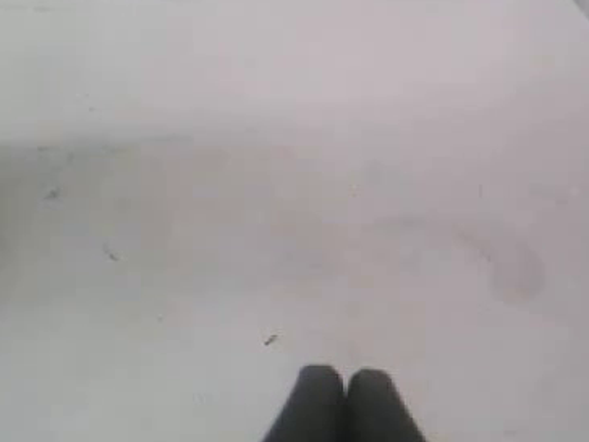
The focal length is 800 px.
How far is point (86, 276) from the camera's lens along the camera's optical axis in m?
0.395

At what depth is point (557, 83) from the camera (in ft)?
1.802

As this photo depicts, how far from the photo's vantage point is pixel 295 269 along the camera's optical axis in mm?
395

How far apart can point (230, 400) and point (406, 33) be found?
390 millimetres

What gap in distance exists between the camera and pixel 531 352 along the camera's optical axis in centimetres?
34.3

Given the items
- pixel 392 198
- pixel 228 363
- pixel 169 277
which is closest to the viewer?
pixel 228 363

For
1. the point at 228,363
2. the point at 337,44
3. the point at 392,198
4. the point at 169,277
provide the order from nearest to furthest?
the point at 228,363 → the point at 169,277 → the point at 392,198 → the point at 337,44

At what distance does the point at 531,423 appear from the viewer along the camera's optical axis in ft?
1.027

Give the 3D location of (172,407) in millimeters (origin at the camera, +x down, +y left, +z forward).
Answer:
(75, 49, 327)

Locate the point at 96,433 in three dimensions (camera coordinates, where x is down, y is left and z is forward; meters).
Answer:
(0.082, 0.077, 0.318)

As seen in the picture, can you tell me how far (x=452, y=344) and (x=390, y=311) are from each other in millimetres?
34

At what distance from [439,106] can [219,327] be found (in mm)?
245

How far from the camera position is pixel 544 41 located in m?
0.608

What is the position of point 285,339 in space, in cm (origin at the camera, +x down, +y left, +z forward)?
(5.3, 0.4, 35.6)

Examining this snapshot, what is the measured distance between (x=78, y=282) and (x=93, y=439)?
0.097 m

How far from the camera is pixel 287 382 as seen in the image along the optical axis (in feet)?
1.098

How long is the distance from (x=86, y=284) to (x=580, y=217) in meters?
0.257

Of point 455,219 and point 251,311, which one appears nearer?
point 251,311

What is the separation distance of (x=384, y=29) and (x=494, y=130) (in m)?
0.172

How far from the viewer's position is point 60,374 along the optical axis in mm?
344

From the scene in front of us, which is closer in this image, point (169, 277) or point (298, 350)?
point (298, 350)

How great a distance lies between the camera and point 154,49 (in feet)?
2.003

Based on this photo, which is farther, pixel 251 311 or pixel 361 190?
pixel 361 190
